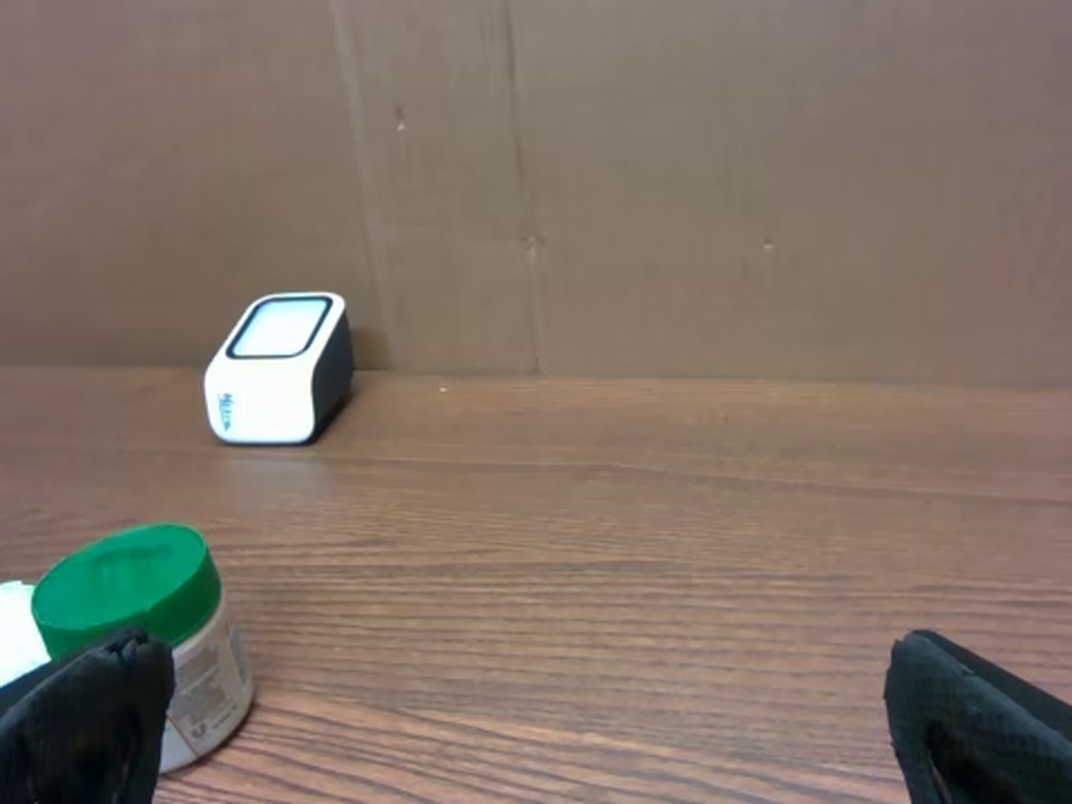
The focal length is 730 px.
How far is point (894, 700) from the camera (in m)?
0.094
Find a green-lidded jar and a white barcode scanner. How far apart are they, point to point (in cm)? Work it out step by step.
Green-lidded jar: pixel (139, 581), depth ≈ 28.6 cm
White barcode scanner: pixel (278, 371), depth ≈ 54.9 cm
Difference in the image plane ≈ 10.2 cm
Depth difference = 54.9 - 28.6 = 26.3 cm
Straight-line distance = sqrt(difference in the image plane^2 + depth difference^2) = sqrt(10.2^2 + 26.3^2) = 28.2 cm
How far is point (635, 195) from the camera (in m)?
0.574
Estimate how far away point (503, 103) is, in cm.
56.8
